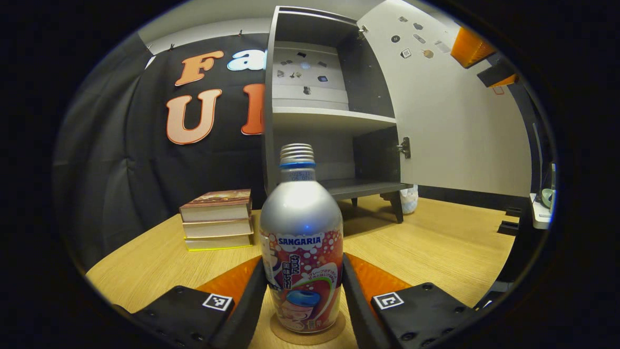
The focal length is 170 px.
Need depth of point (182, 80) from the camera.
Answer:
63.2 cm
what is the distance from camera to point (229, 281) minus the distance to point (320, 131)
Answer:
-47.6 cm
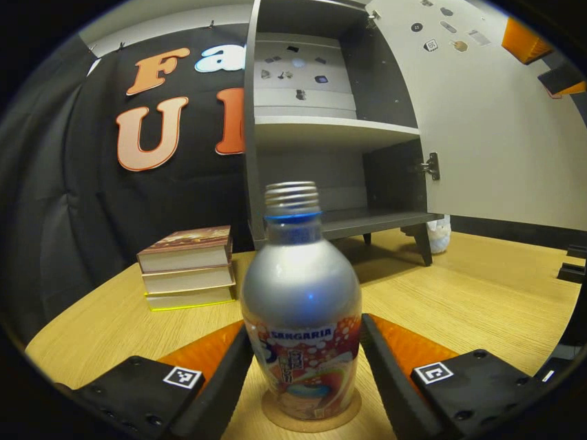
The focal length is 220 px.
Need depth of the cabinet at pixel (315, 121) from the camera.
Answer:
33.7 cm
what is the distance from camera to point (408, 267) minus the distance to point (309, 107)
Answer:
-16.3 cm
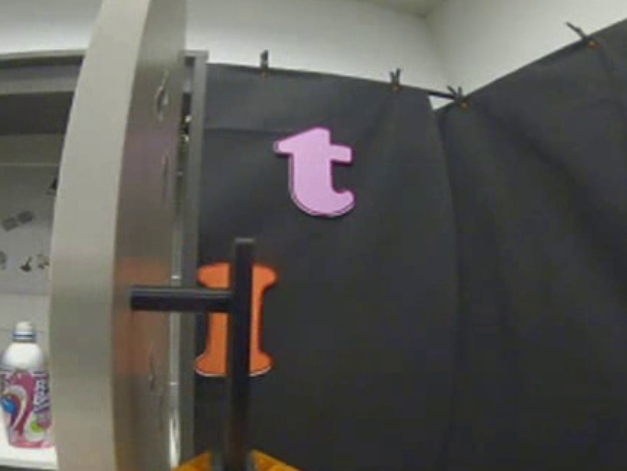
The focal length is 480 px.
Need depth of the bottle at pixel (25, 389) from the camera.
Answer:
42.1 cm
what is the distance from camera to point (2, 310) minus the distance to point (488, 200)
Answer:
-48.0 cm
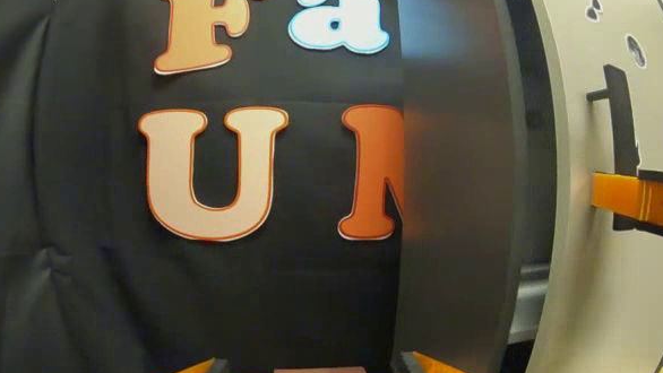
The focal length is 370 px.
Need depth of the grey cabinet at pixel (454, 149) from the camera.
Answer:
46.2 cm
